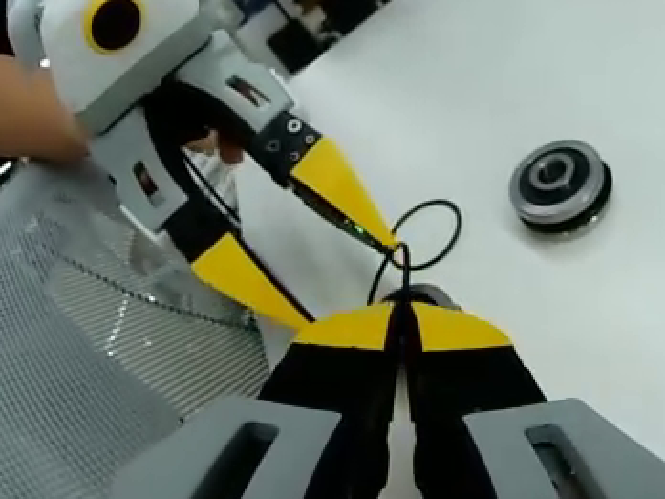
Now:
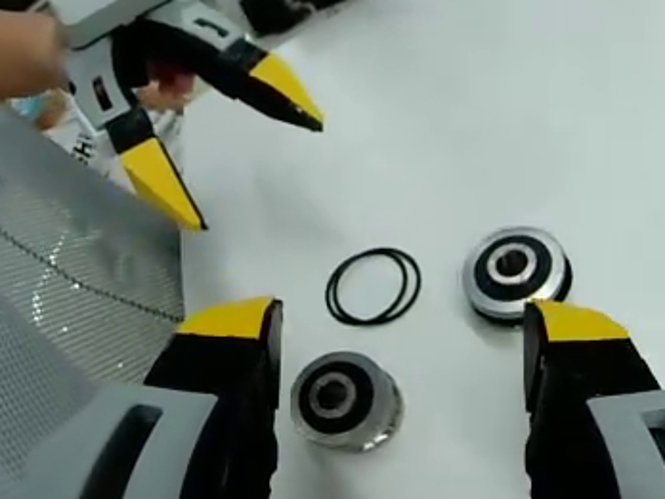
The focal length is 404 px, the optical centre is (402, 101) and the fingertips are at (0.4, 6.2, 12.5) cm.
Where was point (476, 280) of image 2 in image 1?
[521, 192]
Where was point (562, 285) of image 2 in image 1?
[602, 186]
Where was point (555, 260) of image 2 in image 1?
[592, 164]
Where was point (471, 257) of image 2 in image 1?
[514, 175]
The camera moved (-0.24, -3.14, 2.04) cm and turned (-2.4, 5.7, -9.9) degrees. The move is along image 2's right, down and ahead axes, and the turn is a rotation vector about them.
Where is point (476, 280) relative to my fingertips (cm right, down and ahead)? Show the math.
Same point in image 1: (521, 192)
Lens distortion: too large to triangulate
Estimated depth: about 14.6 cm
Right of the camera: about 2.9 cm
Down from the camera: about 7.0 cm
From the fingertips = (right, down, depth) - fingertips = (2.9, 7.0, 14.6) - (0.4, 6.2, 12.5) = (2.5, 0.8, 2.1) cm
Between the fingers? no
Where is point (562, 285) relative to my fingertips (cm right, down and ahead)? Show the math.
Same point in image 1: (602, 186)
Lens distortion: too large to triangulate
Estimated depth: about 13.4 cm
Right of the camera: about 6.1 cm
Down from the camera: about 7.0 cm
From the fingertips = (right, down, depth) - fingertips = (6.1, 7.0, 13.4) - (0.4, 6.2, 12.5) = (5.7, 0.8, 0.9) cm
Between the fingers? no
